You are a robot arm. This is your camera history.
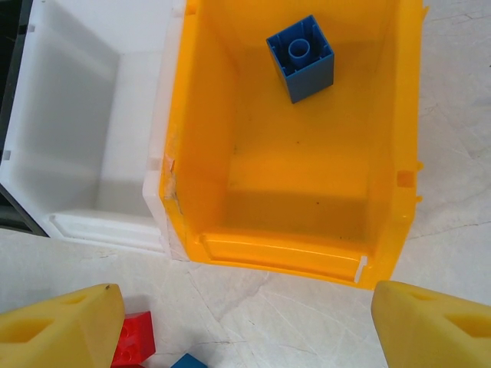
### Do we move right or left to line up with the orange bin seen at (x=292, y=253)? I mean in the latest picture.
right

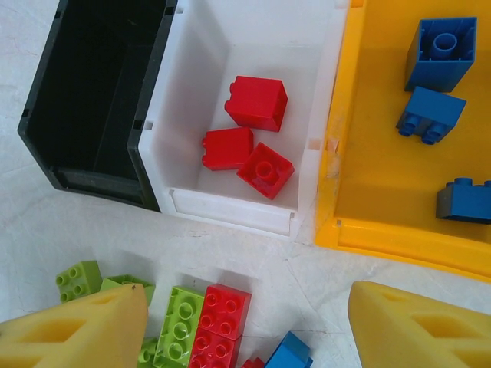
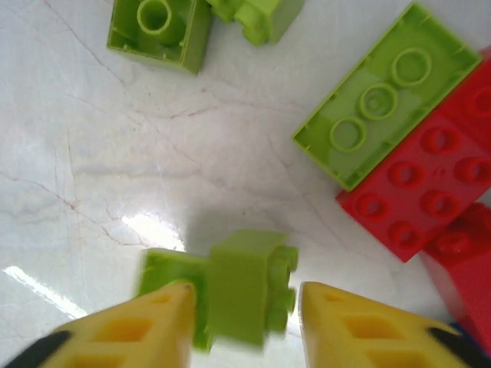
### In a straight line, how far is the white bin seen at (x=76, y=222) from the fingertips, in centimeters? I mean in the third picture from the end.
17.0

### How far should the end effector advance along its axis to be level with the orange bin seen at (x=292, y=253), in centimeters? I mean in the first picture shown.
7.0

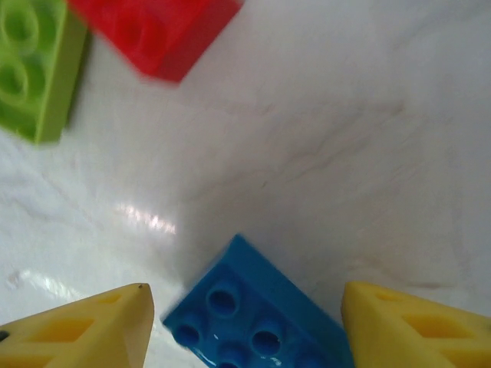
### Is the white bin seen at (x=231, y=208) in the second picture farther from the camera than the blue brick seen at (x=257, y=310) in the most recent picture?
Yes

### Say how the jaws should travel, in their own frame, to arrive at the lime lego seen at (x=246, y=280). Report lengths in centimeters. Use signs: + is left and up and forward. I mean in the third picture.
[0.0, 0.5, 0.3]

